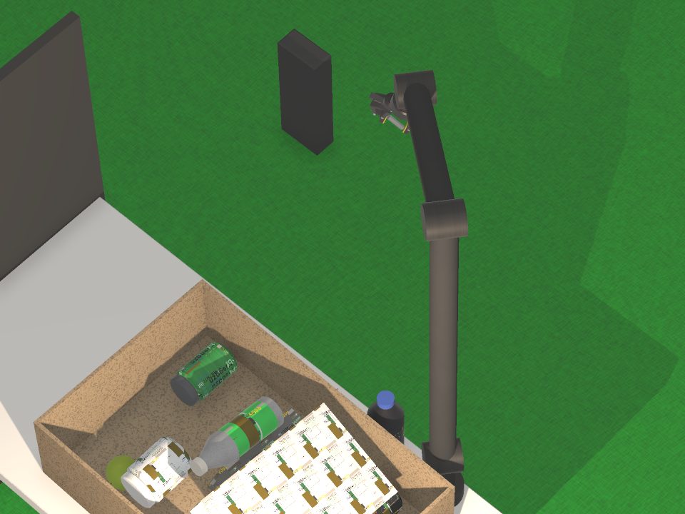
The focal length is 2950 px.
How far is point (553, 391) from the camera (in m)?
5.930
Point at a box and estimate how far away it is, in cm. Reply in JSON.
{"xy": [305, 475], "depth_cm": 490.3}
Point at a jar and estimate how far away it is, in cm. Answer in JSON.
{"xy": [203, 373], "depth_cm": 515.3}
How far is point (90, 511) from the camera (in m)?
5.067
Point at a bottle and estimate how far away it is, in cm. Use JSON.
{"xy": [239, 435], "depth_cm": 496.3}
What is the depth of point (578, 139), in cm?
627.8
